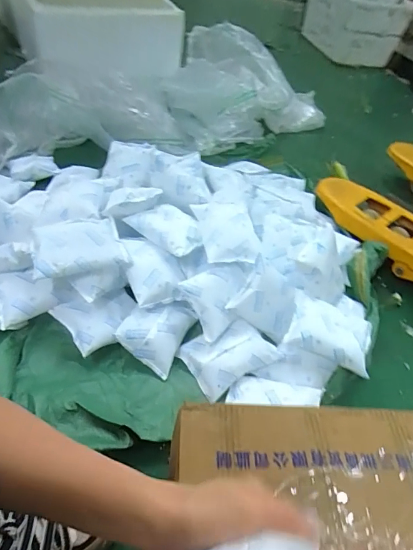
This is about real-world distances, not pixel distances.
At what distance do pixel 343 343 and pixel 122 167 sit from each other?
1.901ft

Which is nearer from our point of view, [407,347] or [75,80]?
[407,347]

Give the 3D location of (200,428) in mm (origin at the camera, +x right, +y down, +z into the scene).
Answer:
(-7, 169, 411)

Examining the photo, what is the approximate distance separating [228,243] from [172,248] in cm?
10.4

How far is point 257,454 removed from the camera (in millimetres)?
399

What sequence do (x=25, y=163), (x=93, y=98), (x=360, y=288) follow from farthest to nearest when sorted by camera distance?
(x=93, y=98) → (x=25, y=163) → (x=360, y=288)

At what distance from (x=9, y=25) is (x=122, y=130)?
99.7cm

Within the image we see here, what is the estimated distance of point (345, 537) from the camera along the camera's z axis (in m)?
0.347

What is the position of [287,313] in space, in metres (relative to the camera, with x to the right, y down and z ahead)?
(0.148, 0.070, 0.695)

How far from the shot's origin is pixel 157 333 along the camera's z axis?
2.142 ft

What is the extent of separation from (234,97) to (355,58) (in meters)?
1.351

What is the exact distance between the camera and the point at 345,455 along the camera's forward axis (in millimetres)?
405

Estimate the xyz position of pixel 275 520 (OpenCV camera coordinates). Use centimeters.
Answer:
(5.0, 17.7, 26.8)

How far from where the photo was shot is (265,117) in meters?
1.260

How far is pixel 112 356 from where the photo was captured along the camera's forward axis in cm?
66.9

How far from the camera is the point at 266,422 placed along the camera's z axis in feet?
1.377

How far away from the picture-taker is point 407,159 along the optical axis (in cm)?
118.0

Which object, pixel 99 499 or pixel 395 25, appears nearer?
pixel 99 499

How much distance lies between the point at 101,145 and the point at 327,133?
35.22 inches

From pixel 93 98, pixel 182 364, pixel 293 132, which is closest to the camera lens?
pixel 182 364

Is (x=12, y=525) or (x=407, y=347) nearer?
(x=12, y=525)

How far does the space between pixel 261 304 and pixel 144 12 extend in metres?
0.893

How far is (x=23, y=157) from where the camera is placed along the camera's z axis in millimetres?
934
